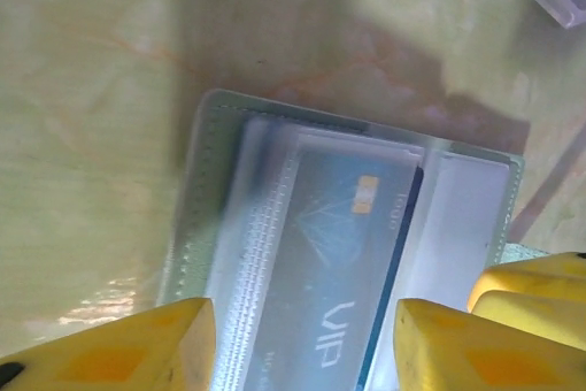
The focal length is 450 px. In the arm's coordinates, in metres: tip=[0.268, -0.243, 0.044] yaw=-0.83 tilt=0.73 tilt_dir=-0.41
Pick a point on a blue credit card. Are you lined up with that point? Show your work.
Blue credit card: pixel (348, 212)
Spot straight below the gripper: (254, 259)
Offset right in the image: about 0.030 m
Offset up in the image: about 0.006 m
Image right, in the arm's axes = (cos(yaw), sin(yaw)) = (cos(-0.83), sin(-0.83)) = (0.675, -0.738)
Image up, in the arm's axes = (-sin(yaw), cos(yaw)) = (0.738, 0.675)
Move = offset right * image right + offset up * image up = 0.030 * (0.675, -0.738) + 0.006 * (0.738, 0.675) = (0.025, -0.018) m
New position = tip + move = (0.268, -0.243) + (0.025, -0.018) = (0.293, -0.261) m
Distance to move = sqrt(0.025^2 + (-0.018)^2) = 0.031 m
Lined up (within 0.02 m)? 0.031 >= 0.02, so no
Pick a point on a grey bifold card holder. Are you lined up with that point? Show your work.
Grey bifold card holder: pixel (317, 217)
Spot straight below the gripper: (254, 259)
Offset right in the image: about 0.019 m
Offset up in the image: about 0.007 m
Image right, in the arm's axes = (cos(yaw), sin(yaw)) = (cos(-0.83), sin(-0.83)) = (0.675, -0.738)
Image up, in the arm's axes = (-sin(yaw), cos(yaw)) = (0.738, 0.675)
Move = offset right * image right + offset up * image up = 0.019 * (0.675, -0.738) + 0.007 * (0.738, 0.675) = (0.018, -0.009) m
New position = tip + move = (0.268, -0.243) + (0.018, -0.009) = (0.286, -0.252) m
Distance to move = sqrt(0.018^2 + (-0.009)^2) = 0.02012 m
Lined up (within 0.02 m)? 0.02012 >= 0.02, so no
